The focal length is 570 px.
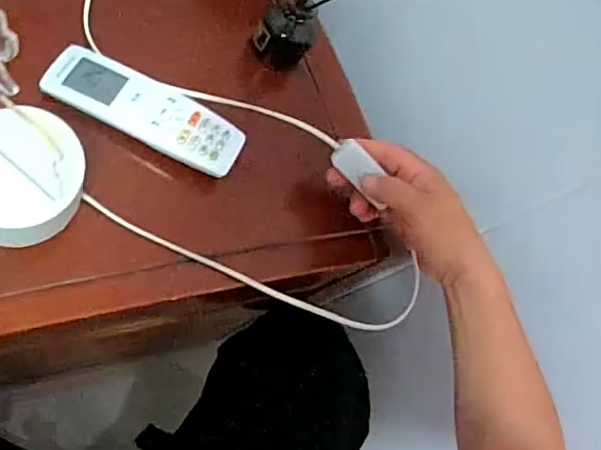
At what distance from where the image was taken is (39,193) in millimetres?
353

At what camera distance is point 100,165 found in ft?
1.392

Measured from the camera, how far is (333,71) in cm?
56.3

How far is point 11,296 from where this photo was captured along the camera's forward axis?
0.366 m

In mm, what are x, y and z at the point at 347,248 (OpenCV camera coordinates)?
(43, 20, 527)

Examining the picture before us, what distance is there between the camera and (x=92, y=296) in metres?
0.389

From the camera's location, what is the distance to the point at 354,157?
461 millimetres

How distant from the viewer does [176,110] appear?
44.1 cm

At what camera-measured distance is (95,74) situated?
16.95 inches

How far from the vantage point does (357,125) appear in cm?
54.8
